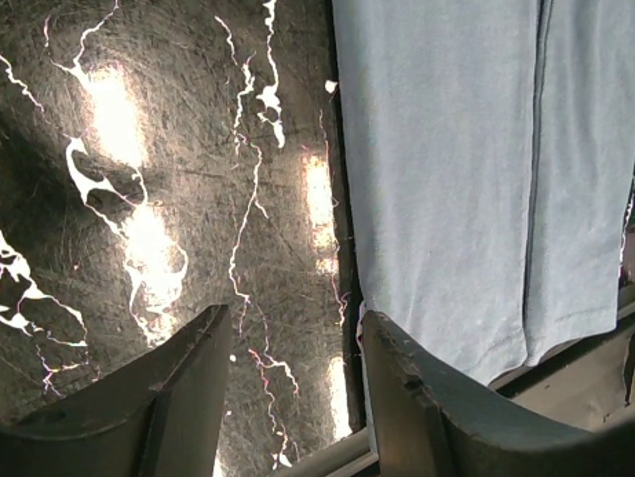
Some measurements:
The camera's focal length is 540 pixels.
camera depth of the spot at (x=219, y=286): 23.8cm.
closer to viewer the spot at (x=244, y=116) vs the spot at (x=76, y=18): The spot at (x=76, y=18).
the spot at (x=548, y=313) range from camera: 36.2cm.
